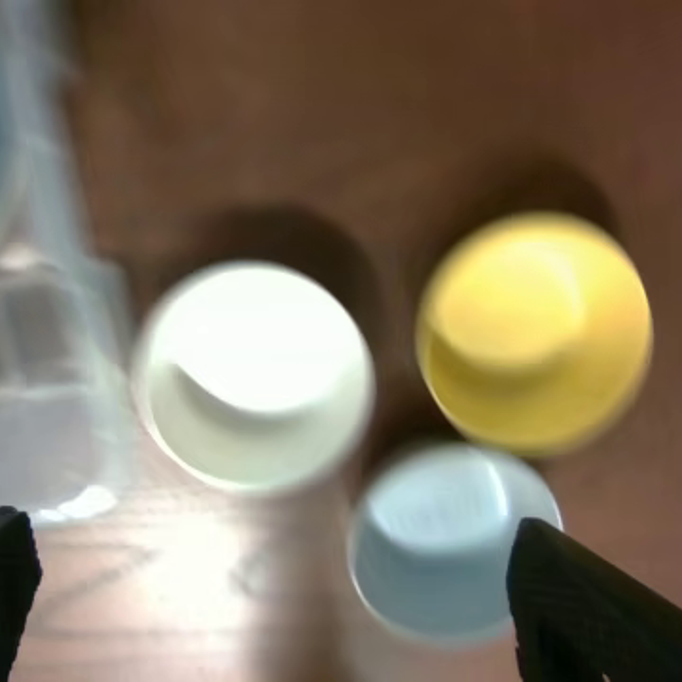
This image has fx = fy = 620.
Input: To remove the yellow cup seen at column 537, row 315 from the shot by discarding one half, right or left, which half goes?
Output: Right.
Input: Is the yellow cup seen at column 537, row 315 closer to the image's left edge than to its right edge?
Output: No.
